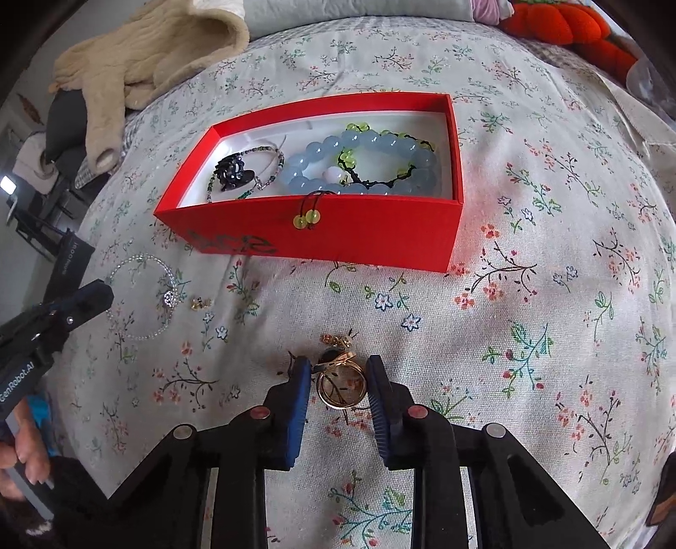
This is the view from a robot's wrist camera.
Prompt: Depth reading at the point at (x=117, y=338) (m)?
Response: The point at (x=117, y=338) sits about 0.180 metres away.

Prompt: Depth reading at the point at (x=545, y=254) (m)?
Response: The point at (x=545, y=254) sits about 0.121 metres away.

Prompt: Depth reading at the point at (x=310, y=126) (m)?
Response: The point at (x=310, y=126) sits about 0.145 metres away.

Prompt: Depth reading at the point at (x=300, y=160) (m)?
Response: The point at (x=300, y=160) sits about 0.130 metres away.

